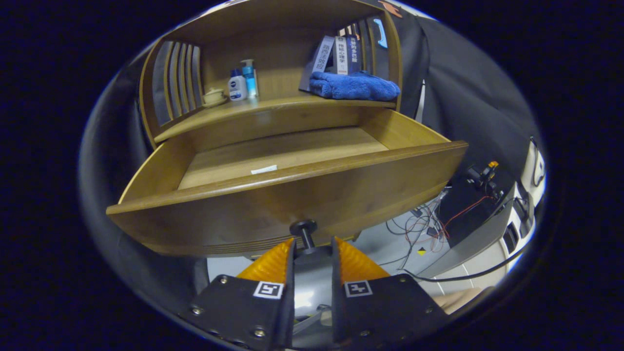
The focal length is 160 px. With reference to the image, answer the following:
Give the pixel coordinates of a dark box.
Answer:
[463, 207]

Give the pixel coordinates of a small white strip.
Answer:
[263, 170]

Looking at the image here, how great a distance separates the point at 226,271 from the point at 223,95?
2.145 feet

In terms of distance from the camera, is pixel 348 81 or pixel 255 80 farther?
pixel 255 80

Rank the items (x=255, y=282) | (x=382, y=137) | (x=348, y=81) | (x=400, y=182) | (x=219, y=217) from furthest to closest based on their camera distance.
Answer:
(x=382, y=137)
(x=348, y=81)
(x=400, y=182)
(x=219, y=217)
(x=255, y=282)

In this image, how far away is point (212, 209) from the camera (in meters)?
0.099

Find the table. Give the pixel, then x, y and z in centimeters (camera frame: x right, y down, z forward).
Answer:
[273,108], at (-7.3, -14.5, 24.1)

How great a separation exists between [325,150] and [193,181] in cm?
28.5

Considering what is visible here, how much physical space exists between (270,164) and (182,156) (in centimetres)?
22.3

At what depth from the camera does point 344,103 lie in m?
0.266

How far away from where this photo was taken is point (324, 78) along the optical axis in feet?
0.826

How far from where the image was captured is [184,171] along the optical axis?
10.59 inches

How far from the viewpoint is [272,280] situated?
0.073m

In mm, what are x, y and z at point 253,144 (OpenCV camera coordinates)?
(-149, -103, 351)

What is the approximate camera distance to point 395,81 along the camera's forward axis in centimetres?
25.5

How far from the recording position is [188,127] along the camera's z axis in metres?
0.208

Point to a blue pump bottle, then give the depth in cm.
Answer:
(249, 79), 38.3 cm

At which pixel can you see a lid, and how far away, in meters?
(212, 91), 0.354 meters

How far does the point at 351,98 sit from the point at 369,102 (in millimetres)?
42

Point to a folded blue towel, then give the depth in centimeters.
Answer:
(354,86), 24.1 centimeters

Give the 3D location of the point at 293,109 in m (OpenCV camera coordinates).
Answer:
(-0.055, -0.199, 0.345)

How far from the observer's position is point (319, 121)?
38.9 cm
